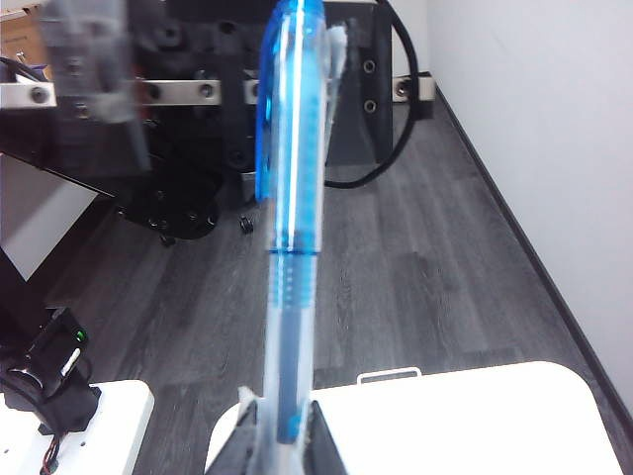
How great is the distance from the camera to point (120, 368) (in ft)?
5.212

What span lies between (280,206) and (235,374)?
1.473 metres

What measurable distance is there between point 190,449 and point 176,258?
0.985 metres

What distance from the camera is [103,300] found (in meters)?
1.927

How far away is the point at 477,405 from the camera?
0.545 meters

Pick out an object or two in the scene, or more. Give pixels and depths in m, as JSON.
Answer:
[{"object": "pen", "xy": [289, 328], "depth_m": 0.101}]

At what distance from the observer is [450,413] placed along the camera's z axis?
21.38 inches

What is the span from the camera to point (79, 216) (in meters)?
2.338

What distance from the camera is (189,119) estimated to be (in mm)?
189

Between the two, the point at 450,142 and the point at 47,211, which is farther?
the point at 450,142

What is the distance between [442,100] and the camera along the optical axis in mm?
2908

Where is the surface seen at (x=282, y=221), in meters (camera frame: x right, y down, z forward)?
(-0.009, -0.003, 0.098)

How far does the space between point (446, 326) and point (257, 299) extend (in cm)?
71.6

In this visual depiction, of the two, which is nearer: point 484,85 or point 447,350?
point 447,350

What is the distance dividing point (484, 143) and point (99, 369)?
180.2 cm

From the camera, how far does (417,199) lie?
2089mm

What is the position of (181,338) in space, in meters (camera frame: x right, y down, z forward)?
(-0.515, 0.377, 1.652)

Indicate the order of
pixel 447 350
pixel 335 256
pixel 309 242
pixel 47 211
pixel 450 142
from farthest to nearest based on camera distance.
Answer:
pixel 450 142, pixel 47 211, pixel 335 256, pixel 447 350, pixel 309 242
